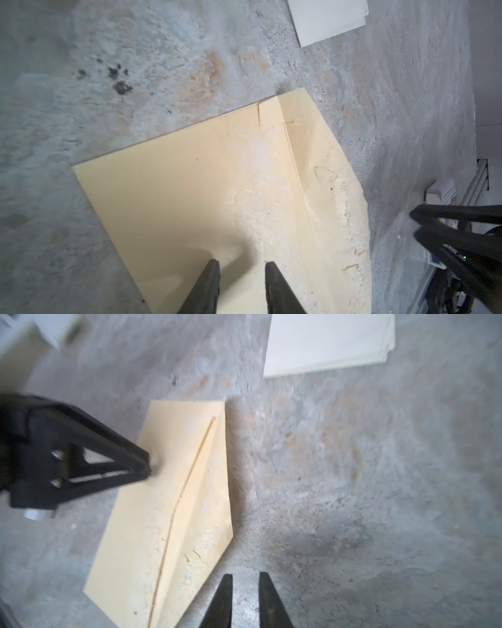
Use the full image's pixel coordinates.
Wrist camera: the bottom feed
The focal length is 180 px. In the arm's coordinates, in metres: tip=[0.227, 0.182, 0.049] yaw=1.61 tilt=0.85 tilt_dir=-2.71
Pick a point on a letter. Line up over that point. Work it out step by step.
Letter: at (325, 341)
Spot straight below the gripper: (261, 572)
Error right in the picture ≈ 0.065 m
Error up in the picture ≈ 0.171 m
Picture right, in the arm's axes = (cos(yaw), sin(yaw)) = (cos(1.61), sin(1.61)) = (-0.039, 0.999)
Picture up, in the arm's axes = (-sin(yaw), cos(yaw)) = (-0.999, -0.039)
Move = error right × picture right + error up × picture up = 0.065 × (-0.039, 0.999) + 0.171 × (-0.999, -0.039) = (-0.173, 0.058) m
Goal = tip + move = (0.227, 0.182) + (-0.173, 0.058) = (0.054, 0.240) m
Length of the move = √((-0.173)² + 0.058²) = 0.182 m
Lined up before the move (within 0.02 m)? 0.182 ≥ 0.02, so no
